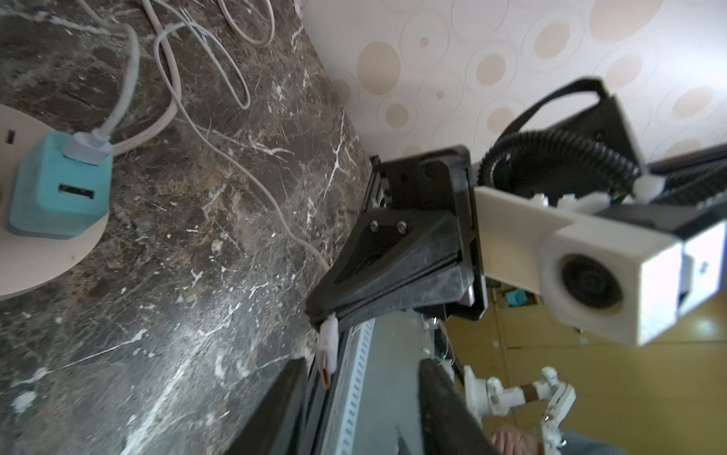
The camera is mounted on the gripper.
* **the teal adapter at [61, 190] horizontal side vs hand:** left
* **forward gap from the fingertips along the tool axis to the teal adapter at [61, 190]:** 0.055 metres
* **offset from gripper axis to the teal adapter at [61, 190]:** left 0.145 metres / up 0.047 metres
